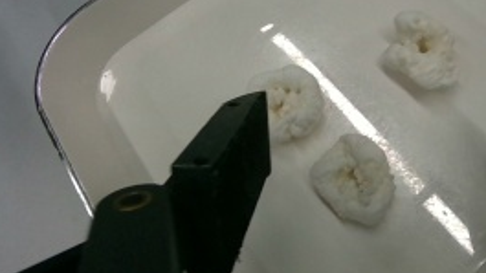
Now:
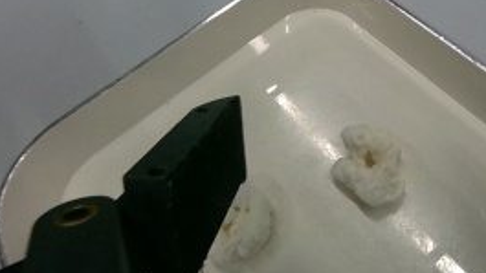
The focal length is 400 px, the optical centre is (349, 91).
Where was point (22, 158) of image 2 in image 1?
[60, 36]
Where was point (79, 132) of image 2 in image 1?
[115, 16]
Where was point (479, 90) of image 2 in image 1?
out of view
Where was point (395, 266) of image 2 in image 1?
[447, 148]
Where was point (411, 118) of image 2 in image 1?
[461, 12]
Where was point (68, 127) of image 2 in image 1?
[104, 8]
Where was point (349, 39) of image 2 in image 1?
out of view
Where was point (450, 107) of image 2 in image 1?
out of view
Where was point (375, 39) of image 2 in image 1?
out of view
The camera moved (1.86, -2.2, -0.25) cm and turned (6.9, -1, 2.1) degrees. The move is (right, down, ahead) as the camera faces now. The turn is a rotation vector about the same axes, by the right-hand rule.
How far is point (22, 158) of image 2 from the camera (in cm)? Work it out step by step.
In image 1: (60, 36)
Lens distortion: small
Corrected for the turn = (60, 36) rotated by (-6.9, 1, -2.1) degrees = (72, 95)
Parallax in y = 95 - 158 = -63 px
Pixels from centre = 95 - 91 = 4 px
Depth = (focal length * move down - pixels from centre * move ahead) / parallax = (400 * (-2.2) - 4 * (-0.25)) / (-63) = (-880 - (-1)) / (-63) = -879 / (-63) = 14.0 cm
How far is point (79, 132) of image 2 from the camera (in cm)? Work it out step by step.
In image 1: (115, 16)
Lens distortion: small
Corrected for the turn = (115, 16) rotated by (-6.9, 1, -2.1) degrees = (126, 74)
Parallax in y = 74 - 132 = -58 px
Pixels from centre = 74 - 91 = -17 px
Depth = (focal length * move down - pixels from centre * move ahead) / parallax = (400 * (-2.2) - (-17) * (-0.25)) / (-58) = (-880 - 4.25) / (-58) = -884.25 / (-58) = 15.2 cm
